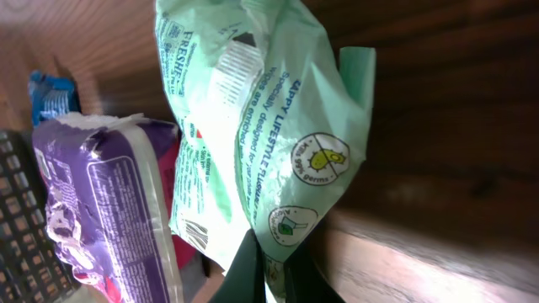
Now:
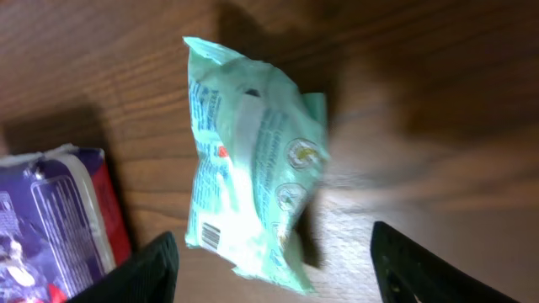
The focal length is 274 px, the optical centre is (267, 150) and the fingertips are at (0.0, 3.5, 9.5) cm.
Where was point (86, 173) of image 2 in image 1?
[152, 154]
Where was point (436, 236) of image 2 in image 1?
out of view
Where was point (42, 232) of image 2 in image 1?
[98, 221]
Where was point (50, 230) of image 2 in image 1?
[105, 221]
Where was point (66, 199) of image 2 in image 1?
[125, 185]
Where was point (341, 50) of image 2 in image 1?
out of view
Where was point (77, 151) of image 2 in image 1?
[148, 124]
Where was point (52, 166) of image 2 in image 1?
[114, 140]
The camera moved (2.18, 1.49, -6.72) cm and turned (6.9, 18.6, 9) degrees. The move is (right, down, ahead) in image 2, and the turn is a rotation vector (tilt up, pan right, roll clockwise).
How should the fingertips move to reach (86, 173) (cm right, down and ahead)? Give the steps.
Same point in image 1: (152, 154)
Lens distortion: small
Without the rotation = (152, 154) rotated by (-6.9, -18.6, -9) degrees = (29, 223)
Disparity in x = 29 - 86 = -57 px
Pixels from centre = 29 - 267 = -238 px
Depth = (focal length * move right - pixels from centre * move ahead) / disparity = (274 * 2.18 - (-238) * (-6.72)) / (-57) = (597.32 - 1599.36) / (-57) = -1002.04 / (-57) = 17.6 cm
Right of the camera = (x - centre x) * depth / focal length = (86 - 267) * 17.6 / 274 = -11.6 cm
Down from the camera = (y - centre y) * depth / focal length = (173 - 150) * 17.6 / 274 = 1.5 cm
From the fingertips = (right, down, depth) - fingertips = (-11.6, 1.5, 17.6) - (0.0, 3.5, 9.5) = (-11.6, -2.0, 8.1) cm
Would closing now pinch that exact spot? no
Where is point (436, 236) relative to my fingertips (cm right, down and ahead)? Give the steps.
Same point in image 1: out of view, so can't triangulate
Estimated depth: about 12.8 cm
Right of the camera = (x - centre x) * depth / focal length = (436 - 267) * 12.8 / 274 = 7.9 cm
Down from the camera = (y - centre y) * depth / focal length = (236 - 150) * 12.8 / 274 = 4.0 cm
From the fingertips = (right, down, depth) - fingertips = (7.9, 4.0, 12.8) - (0.0, 3.5, 9.5) = (7.9, 0.5, 3.3) cm
Would closing now pinch that exact spot? no
